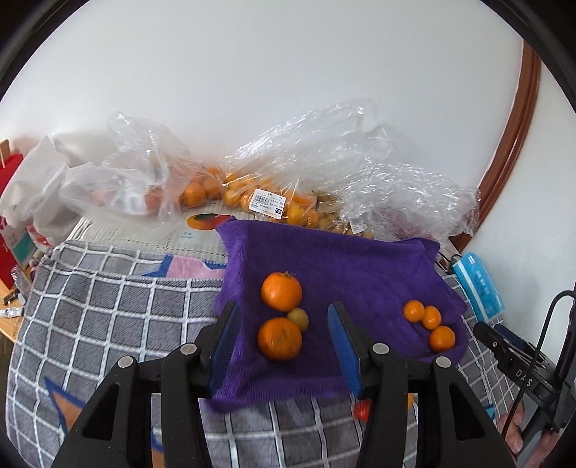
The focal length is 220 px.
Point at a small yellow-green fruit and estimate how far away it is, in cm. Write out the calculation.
Location: (298, 318)
Endpoints: (291, 310), (308, 326)
Apparent size = sqrt((308 - 291)^2 + (326 - 310)^2) = 23 px
Physical size ≈ 2.4 cm
Distance = focal length * physical size / apparent size = 220 * 2.4 / 23 = 23.0 cm
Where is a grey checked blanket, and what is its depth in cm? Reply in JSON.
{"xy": [118, 306], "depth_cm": 18.7}
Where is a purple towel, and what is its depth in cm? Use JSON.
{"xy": [342, 259], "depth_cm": 32.9}
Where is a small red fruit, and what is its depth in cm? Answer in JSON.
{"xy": [361, 410], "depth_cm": 16.3}
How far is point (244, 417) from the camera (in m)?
0.15
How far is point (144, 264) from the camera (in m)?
0.23
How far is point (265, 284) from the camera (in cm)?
22.3
